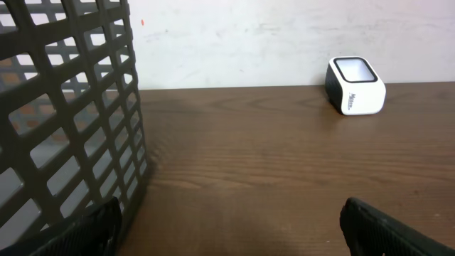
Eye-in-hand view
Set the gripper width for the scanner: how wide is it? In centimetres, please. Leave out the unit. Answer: 11.6
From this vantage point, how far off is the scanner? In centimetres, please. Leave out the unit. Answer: 43.8
